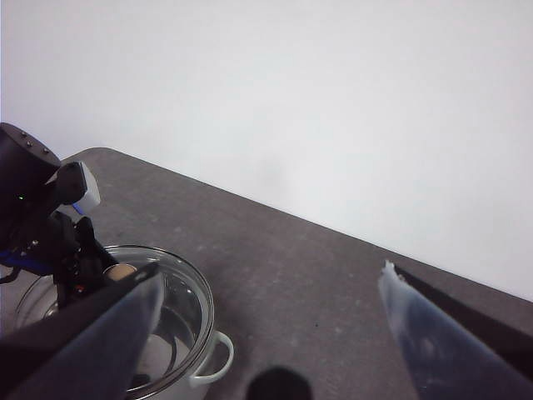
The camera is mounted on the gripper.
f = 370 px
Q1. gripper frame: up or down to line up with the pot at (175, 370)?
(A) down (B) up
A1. (A)

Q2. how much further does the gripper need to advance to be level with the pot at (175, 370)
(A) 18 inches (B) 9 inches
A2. (B)

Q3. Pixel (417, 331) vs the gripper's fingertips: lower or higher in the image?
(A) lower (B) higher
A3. (A)

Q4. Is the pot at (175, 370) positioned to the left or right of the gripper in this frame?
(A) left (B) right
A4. (A)

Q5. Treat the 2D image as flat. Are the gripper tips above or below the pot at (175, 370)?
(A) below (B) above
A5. (B)

